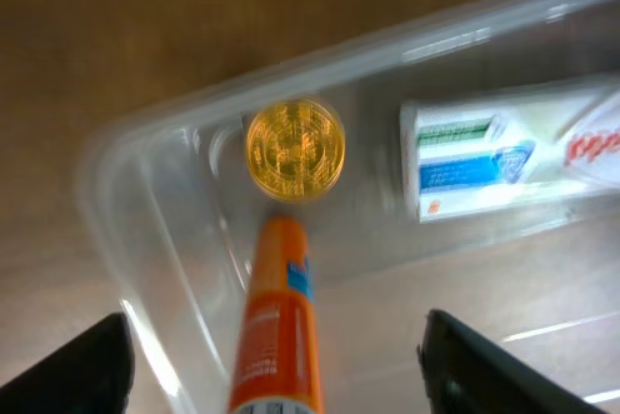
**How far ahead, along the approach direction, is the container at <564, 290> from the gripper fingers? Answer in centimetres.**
11.7

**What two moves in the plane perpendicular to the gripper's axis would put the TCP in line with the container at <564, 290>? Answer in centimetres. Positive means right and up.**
(+16.9, -8.7)

